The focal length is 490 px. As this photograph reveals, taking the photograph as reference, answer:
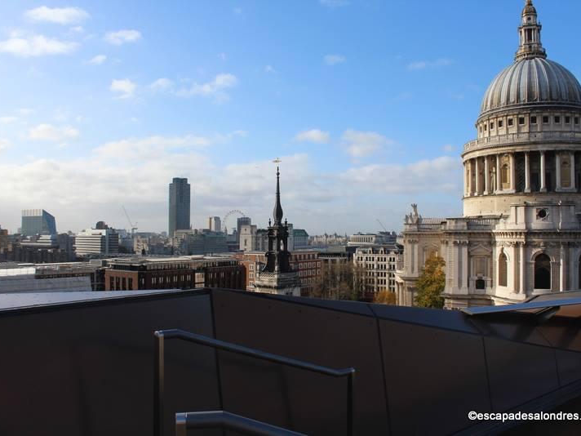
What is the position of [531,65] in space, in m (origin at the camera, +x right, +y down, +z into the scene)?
(27.90, -17.60, 56.11)

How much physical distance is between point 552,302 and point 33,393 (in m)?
8.02

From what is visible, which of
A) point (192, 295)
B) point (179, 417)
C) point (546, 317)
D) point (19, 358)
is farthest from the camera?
point (546, 317)

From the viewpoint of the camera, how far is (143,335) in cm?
522

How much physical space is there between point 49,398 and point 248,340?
2.44 m

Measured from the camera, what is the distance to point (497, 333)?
28.0 ft

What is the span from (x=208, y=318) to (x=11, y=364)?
2.24 m

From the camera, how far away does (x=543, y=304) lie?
8424mm

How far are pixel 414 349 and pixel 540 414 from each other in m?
2.55

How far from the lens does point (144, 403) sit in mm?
4895

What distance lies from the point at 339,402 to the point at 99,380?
319cm

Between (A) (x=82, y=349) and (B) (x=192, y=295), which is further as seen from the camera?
(B) (x=192, y=295)

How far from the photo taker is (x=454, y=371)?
7.71 meters

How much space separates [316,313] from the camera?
6782 millimetres

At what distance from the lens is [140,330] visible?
5.23m

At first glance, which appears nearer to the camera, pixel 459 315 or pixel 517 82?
pixel 459 315

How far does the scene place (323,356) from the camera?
6.68 meters

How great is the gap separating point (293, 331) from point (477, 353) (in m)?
3.53

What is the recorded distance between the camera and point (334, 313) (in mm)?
6944

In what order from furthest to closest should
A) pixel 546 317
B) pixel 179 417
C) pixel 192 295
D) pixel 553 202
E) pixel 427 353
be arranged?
pixel 553 202
pixel 546 317
pixel 427 353
pixel 192 295
pixel 179 417

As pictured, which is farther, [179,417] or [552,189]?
[552,189]

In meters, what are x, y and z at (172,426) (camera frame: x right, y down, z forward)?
(-1.16, 2.05, 4.79)

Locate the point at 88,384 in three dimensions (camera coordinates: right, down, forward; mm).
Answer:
(-1901, 1564, 4602)
